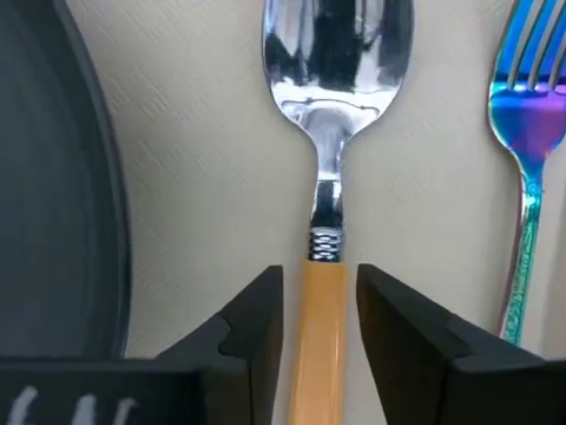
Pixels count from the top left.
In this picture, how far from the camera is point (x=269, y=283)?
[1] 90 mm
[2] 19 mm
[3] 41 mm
1

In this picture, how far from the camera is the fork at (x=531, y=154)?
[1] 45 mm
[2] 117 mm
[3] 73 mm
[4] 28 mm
2

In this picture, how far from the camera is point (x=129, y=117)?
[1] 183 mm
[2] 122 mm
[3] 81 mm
2

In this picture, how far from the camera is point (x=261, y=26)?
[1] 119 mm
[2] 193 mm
1

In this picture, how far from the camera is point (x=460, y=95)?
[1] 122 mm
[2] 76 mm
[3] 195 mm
1

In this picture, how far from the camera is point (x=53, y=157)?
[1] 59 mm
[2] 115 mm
2

